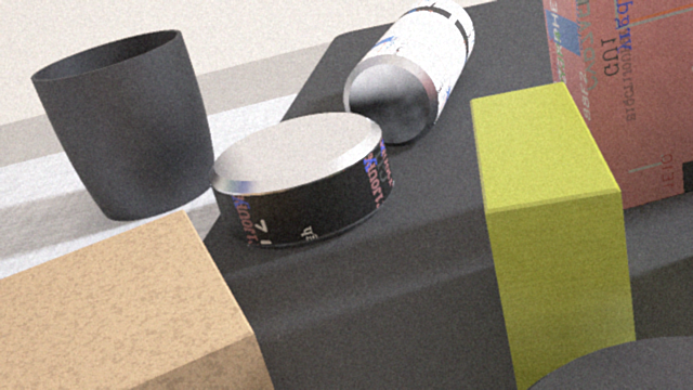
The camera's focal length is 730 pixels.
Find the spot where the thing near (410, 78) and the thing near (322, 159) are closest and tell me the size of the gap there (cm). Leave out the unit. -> 2.1
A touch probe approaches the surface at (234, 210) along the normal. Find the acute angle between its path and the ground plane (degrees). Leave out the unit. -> 0
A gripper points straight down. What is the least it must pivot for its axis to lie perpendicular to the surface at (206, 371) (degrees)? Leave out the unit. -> 90
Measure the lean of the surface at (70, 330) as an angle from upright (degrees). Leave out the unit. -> 90
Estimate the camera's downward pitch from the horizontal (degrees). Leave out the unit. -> 24
